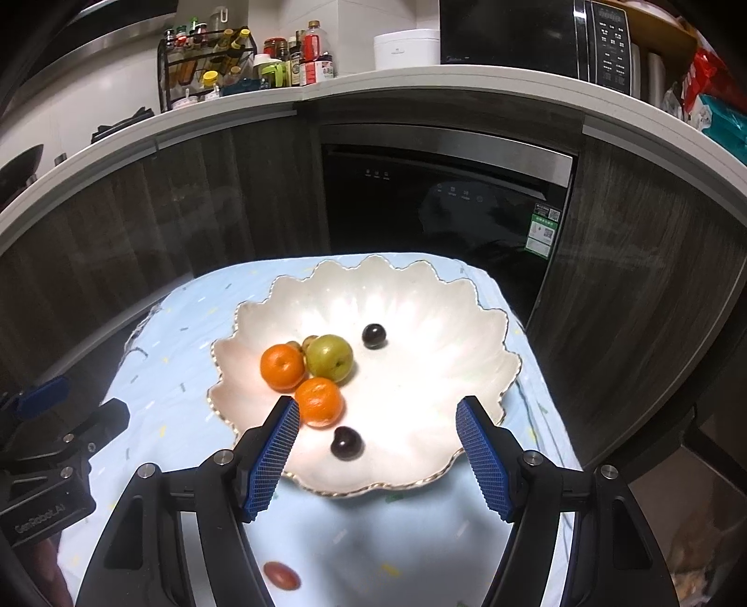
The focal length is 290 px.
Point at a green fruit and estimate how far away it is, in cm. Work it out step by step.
Location: (327, 355)
Endpoints: (306, 349), (352, 363)
Span in the image = sqrt((352 - 306)^2 + (363 - 349)^2) = 48 px
Real span: about 4.7 cm
Depth = focal length * real span / span in the image = 290 * 4.7 / 48 = 28.4 cm
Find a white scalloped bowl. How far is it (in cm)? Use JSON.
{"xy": [444, 350], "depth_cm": 30.2}
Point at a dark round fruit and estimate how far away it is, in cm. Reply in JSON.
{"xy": [346, 445], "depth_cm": 21.4}
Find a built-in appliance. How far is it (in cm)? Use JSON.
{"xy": [483, 201], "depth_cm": 42.2}
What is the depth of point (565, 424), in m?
0.495
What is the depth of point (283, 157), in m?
0.609
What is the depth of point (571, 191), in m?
0.303
